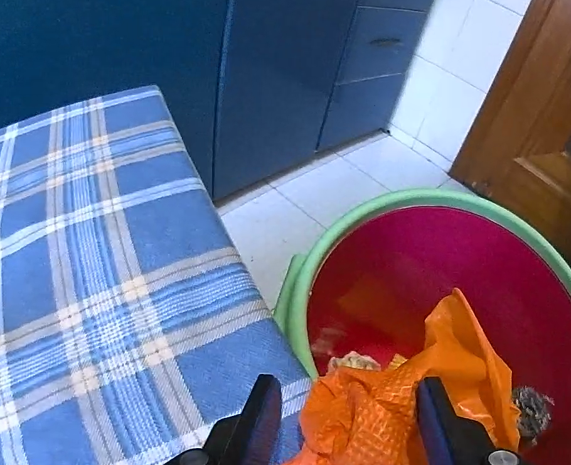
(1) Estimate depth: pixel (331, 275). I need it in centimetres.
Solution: 28.4 cm
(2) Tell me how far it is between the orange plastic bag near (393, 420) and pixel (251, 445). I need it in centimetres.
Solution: 4.6 cm
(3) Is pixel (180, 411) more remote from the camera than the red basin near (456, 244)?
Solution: No
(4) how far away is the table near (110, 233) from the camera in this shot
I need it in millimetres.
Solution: 212 mm
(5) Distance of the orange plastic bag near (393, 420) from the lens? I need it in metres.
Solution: 0.101 m
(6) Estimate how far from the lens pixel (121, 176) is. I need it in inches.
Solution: 9.8 in
